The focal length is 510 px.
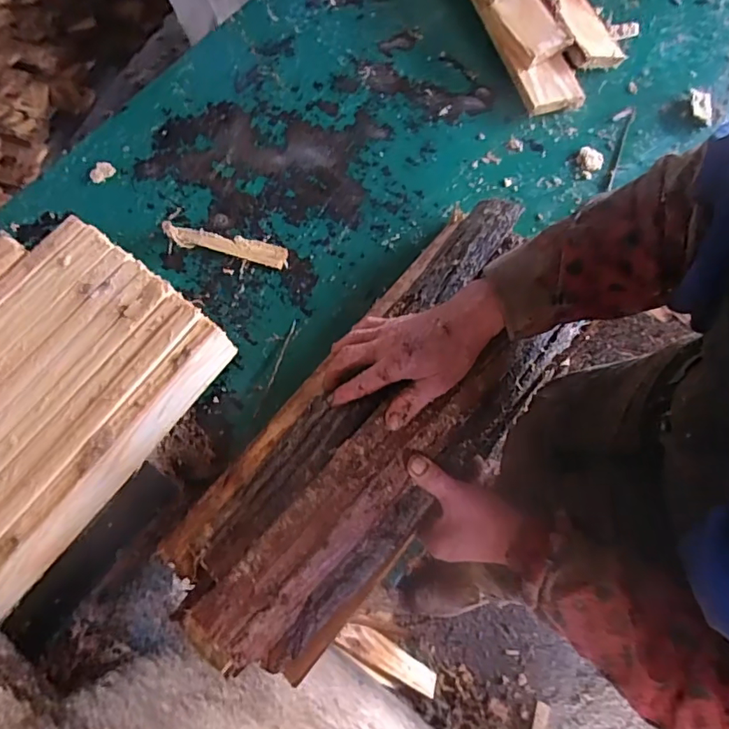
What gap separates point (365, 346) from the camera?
48.3 centimetres

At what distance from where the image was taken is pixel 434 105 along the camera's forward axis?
701 millimetres

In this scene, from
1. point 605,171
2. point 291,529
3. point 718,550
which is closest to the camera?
point 718,550

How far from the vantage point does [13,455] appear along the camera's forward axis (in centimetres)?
45.8

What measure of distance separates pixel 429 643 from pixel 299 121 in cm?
116.0

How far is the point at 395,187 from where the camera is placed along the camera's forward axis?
0.66 m

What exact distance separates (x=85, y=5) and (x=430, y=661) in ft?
6.35

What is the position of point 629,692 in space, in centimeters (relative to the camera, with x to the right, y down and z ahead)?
(20.5, 25.4, 39.4)

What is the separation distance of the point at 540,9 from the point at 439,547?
730 mm

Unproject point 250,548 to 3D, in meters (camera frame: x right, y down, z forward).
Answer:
(-0.099, 0.159, 0.442)

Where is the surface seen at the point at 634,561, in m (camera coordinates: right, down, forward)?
(0.218, 0.159, 0.412)

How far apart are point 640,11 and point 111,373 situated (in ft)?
2.92

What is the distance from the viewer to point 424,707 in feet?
3.79

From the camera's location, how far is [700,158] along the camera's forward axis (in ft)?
1.30

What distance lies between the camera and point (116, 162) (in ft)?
2.22

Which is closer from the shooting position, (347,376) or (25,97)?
(347,376)

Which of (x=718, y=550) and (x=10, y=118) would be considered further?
(x=10, y=118)

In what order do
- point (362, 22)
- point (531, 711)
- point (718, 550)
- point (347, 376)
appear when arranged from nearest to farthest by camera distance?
1. point (718, 550)
2. point (347, 376)
3. point (362, 22)
4. point (531, 711)

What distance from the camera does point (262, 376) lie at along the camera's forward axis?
1.885 ft

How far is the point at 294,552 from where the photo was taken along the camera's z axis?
437mm

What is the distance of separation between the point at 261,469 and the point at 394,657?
3.062ft

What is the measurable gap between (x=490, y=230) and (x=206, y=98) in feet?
1.47
